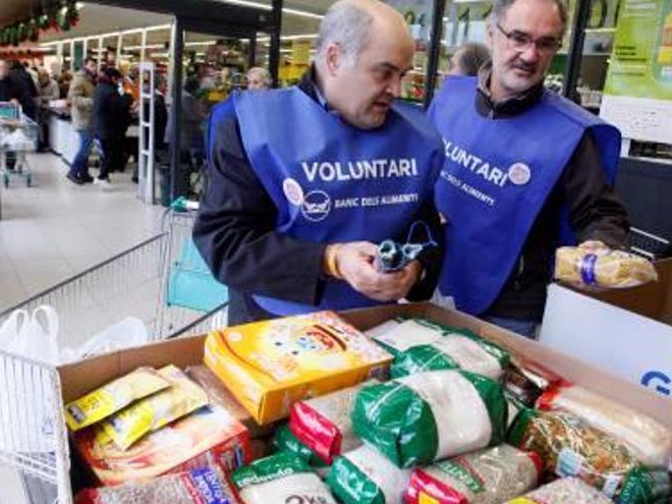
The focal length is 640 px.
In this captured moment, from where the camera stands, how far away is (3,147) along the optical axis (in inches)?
302

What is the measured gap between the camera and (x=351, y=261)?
1119 mm

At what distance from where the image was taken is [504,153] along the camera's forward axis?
5.34ft

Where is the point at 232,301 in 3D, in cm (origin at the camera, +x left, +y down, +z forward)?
(24, 12, 147)

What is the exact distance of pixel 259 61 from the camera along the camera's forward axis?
8179mm

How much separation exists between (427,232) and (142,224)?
19.1 feet

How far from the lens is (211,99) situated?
8.02m

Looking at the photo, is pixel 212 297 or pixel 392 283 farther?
pixel 212 297

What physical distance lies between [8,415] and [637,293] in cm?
138

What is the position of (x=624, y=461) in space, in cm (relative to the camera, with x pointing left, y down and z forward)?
(-38, 27, 81)

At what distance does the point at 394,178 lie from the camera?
4.37 feet

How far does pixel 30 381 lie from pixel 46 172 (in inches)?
370

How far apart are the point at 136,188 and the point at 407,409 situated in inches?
342

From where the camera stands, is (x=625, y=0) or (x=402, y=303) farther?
(x=625, y=0)

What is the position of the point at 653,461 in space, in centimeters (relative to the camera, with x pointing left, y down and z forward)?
(-44, 29, 85)

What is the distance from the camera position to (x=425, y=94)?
5.51m

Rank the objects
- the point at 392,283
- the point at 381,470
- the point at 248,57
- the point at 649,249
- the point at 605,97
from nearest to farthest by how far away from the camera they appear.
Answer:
1. the point at 381,470
2. the point at 392,283
3. the point at 649,249
4. the point at 605,97
5. the point at 248,57

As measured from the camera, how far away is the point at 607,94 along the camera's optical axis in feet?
14.3

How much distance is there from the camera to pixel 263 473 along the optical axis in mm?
772

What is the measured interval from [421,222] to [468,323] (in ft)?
1.01

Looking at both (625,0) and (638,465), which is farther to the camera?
(625,0)

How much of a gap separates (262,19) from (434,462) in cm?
756

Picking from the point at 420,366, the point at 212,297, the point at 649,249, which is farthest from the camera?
the point at 649,249
